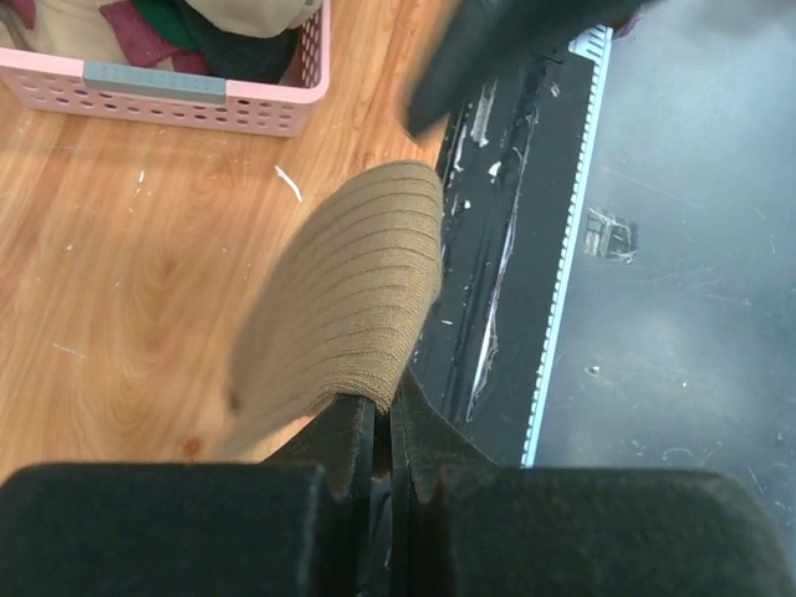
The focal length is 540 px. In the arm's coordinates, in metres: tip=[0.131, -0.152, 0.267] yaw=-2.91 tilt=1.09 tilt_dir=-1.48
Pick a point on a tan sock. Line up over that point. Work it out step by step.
Tan sock: pixel (331, 328)
Going straight down, the gripper lands at: (298, 396)
Error right in the picture ≈ -0.020 m (as if seen from straight overhead; perspective puts the point's pixel right of the landing spot)
Error up in the picture ≈ 0.006 m
Picture right, in the arm's axes = (cos(yaw), sin(yaw)) = (cos(-2.91), sin(-2.91)) = (-0.973, -0.230)
Picture up, in the arm's axes = (-sin(yaw), cos(yaw)) = (0.230, -0.973)
Move = error right × picture right + error up × picture up = -0.020 × (-0.973, -0.230) + 0.006 × (0.230, -0.973) = (0.021, -0.001) m
Target = tip + move = (0.131, -0.152) + (0.021, -0.001) = (0.152, -0.153) m
Distance to move = √(0.021² + (-0.001)²) = 0.021 m
Lined up already (within 0.02 m)? 0.021 ≥ 0.02, so no
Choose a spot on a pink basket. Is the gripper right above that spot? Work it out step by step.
Pink basket: pixel (71, 86)
Going straight down, the gripper lands at: (298, 396)
Error right in the picture ≈ -0.160 m
Error up in the picture ≈ 0.188 m
Picture right, in the arm's axes = (cos(yaw), sin(yaw)) = (cos(-2.91), sin(-2.91)) = (-0.973, -0.230)
Picture up, in the arm's axes = (-sin(yaw), cos(yaw)) = (0.230, -0.973)
Move = error right × picture right + error up × picture up = -0.160 × (-0.973, -0.230) + 0.188 × (0.230, -0.973) = (0.199, -0.146) m
Target = tip + move = (0.131, -0.152) + (0.199, -0.146) = (0.330, -0.298) m
Distance to move = √(0.199² + (-0.146)²) = 0.247 m
Lined up (within 0.02 m)? 0.247 ≥ 0.02, so no
